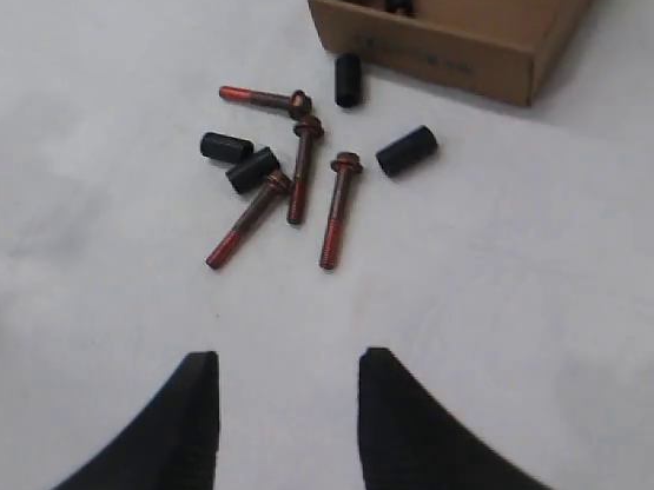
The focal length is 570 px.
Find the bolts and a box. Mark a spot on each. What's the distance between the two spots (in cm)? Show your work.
Bolts: pixel (337, 209), depth ≈ 34.9 cm
Box: pixel (454, 42), depth ≈ 33.9 cm
Difference in the image plane ≈ 11.8 cm
Depth difference = 34.9 - 33.9 = 1.0 cm
Total distance = √(difference in the image plane² + depth difference²) = √(11.8² + 1.0²) = 11.8 cm
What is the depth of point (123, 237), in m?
0.394
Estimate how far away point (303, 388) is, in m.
0.313
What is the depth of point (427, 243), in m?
0.333
